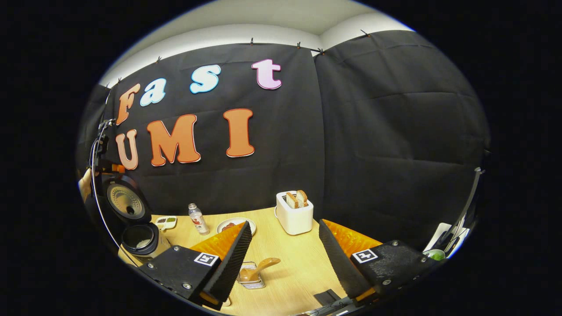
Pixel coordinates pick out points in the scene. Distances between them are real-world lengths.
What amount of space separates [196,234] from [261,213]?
1.331 ft

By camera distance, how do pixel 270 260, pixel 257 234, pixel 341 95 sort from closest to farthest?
pixel 270 260, pixel 257 234, pixel 341 95

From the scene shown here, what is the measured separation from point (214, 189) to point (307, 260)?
67.6 cm

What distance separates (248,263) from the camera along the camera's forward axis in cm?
37.2

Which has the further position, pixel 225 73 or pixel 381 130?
pixel 225 73

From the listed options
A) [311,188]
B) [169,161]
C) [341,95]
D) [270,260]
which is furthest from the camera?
[311,188]

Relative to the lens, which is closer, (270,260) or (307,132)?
(270,260)

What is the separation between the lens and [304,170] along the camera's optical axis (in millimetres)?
931

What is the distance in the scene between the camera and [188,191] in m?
0.710

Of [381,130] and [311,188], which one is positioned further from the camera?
[311,188]

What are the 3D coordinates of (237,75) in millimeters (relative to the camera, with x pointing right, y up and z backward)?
(-285, 605, -685)

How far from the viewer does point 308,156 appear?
3.029 ft

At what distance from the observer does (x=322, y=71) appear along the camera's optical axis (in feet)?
2.749

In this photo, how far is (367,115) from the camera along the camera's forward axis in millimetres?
646

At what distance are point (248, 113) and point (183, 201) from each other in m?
0.759

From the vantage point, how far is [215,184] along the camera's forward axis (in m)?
0.764

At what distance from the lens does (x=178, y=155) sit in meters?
0.656

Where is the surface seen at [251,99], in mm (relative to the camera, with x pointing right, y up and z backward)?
(-191, 412, -748)

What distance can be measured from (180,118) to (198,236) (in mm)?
745

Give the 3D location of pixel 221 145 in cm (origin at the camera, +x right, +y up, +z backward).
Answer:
(-35.7, 9.8, -74.0)

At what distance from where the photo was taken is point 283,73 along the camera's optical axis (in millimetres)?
776

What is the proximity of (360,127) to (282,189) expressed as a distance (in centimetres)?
66.1

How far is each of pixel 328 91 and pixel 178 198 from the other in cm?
131.8
